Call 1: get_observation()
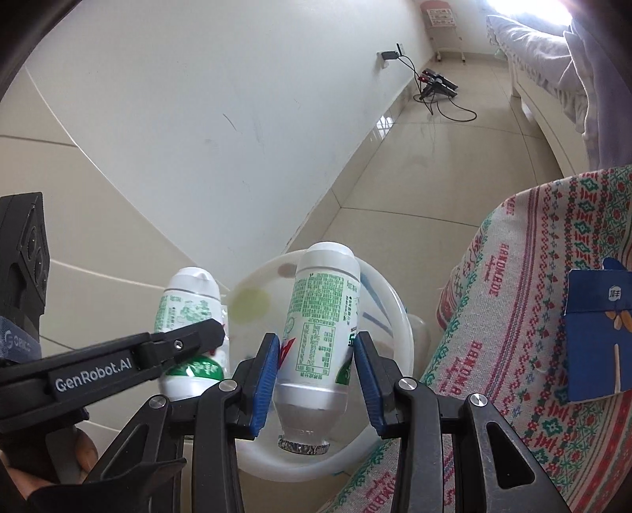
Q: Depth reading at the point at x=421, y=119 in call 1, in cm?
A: around 83.6 centimeters
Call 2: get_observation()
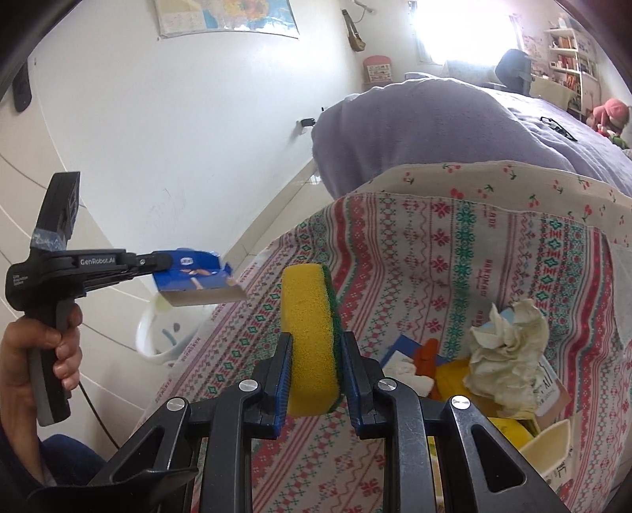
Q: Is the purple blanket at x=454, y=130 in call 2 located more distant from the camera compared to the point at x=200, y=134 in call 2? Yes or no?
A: no
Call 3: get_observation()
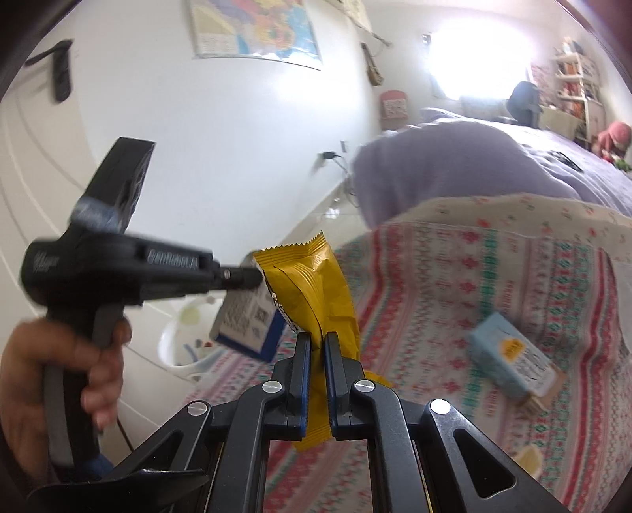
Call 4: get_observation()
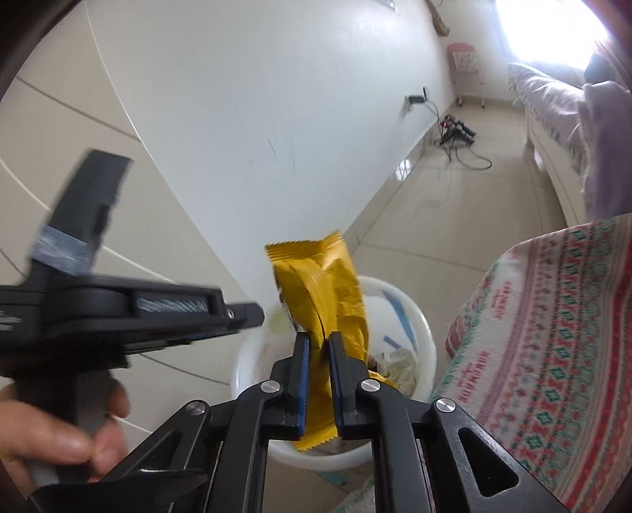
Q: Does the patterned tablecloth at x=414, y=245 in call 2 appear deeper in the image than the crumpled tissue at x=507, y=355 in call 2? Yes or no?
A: yes
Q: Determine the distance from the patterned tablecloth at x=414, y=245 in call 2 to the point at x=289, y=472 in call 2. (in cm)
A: around 24.8 centimeters
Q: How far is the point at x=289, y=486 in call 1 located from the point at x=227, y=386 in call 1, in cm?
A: around 40.9 centimeters
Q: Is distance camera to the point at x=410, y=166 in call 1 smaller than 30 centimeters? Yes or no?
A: no
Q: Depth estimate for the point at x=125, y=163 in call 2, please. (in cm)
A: around 43.2 centimeters
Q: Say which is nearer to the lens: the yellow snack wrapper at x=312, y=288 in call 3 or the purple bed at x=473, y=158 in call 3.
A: the yellow snack wrapper
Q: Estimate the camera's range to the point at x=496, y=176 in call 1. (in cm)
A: around 53.4 centimeters
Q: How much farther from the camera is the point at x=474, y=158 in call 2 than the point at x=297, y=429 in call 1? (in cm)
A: 6.7 centimeters
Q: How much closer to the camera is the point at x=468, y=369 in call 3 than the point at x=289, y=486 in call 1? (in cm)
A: 10.4 centimeters
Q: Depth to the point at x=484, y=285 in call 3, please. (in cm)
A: around 21.8 centimeters
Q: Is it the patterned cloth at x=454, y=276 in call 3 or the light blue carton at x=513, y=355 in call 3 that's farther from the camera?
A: the patterned cloth
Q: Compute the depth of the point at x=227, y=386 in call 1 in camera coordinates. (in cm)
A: around 7.6 centimeters
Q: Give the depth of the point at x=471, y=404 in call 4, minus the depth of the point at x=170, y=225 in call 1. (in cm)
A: -21.7 centimeters
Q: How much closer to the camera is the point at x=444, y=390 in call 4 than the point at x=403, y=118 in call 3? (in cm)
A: 215.1 centimeters
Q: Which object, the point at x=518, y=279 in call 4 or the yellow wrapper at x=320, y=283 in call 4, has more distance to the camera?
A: the point at x=518, y=279 in call 4
